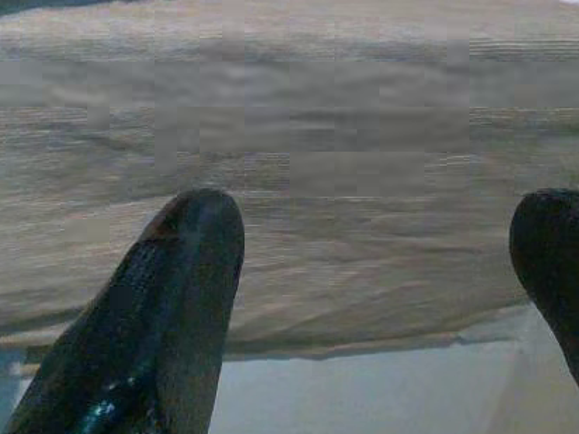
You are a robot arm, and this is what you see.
In this image, which is closer: pixel x=163, y=382 or pixel x=560, y=273?
Pixel x=163, y=382

Work out whether pixel x=6, y=127 or pixel x=501, y=191 is the more distant one.
Pixel x=501, y=191

Pixel x=49, y=256 is how far from pixel x=560, y=273?
228 mm

